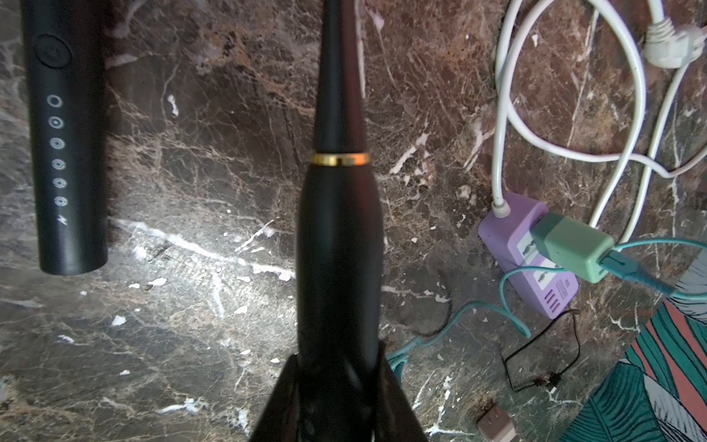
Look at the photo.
the spot at column 137, row 288 range from camera: 6.0 inches
the spot at column 308, row 275 camera distance: 2.5 inches
lens-to-spot at column 301, row 412 distance: 2.9 inches
real distance the spot at column 308, row 275 to the spot at column 392, row 273: 7.1 inches
more remote of the spot at column 318, row 158 and the spot at column 501, row 325: the spot at column 501, row 325
the spot at column 532, row 76 observed depth: 9.2 inches
